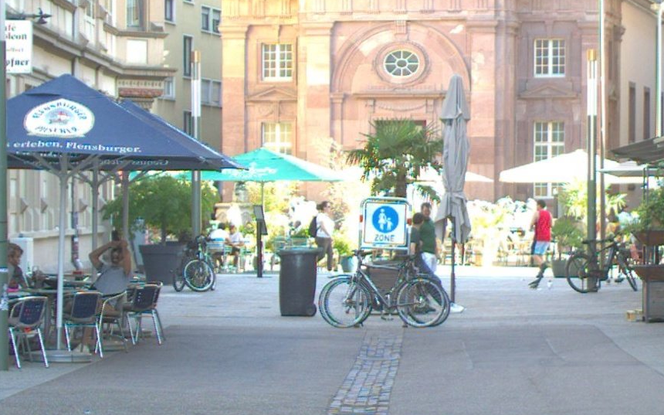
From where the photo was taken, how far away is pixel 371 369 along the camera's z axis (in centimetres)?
2771

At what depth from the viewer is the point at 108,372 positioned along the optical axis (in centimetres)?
2626

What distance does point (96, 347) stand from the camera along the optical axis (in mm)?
29873

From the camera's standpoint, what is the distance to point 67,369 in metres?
26.2

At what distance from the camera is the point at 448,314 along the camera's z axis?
39578 millimetres

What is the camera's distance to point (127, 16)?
53.7m

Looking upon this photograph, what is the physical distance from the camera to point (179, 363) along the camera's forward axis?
2784cm
